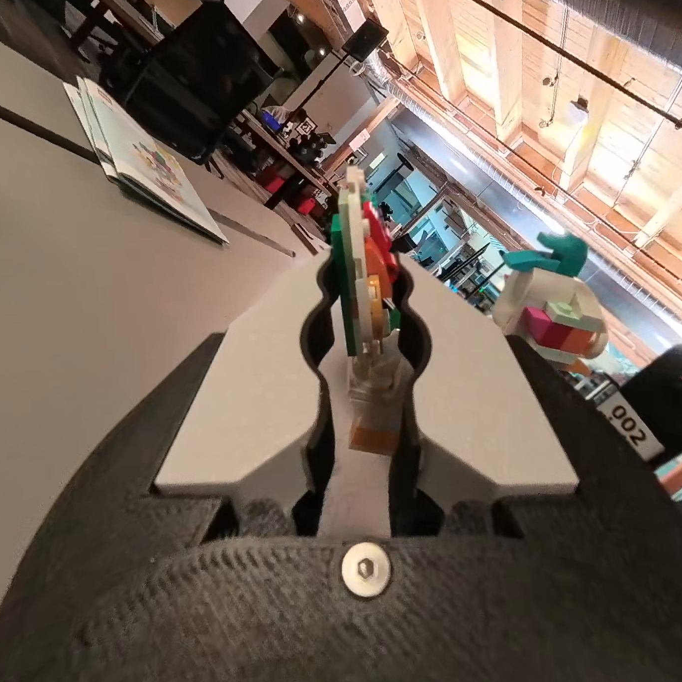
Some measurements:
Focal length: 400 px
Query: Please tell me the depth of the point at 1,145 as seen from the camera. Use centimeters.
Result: 25.3 cm
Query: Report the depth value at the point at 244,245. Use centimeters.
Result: 48.8 cm
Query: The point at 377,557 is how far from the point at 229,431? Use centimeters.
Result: 3.4 cm
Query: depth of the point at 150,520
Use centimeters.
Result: 6.5 cm
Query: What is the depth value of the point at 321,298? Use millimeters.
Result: 107 mm
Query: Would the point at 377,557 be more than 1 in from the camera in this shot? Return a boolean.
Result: true
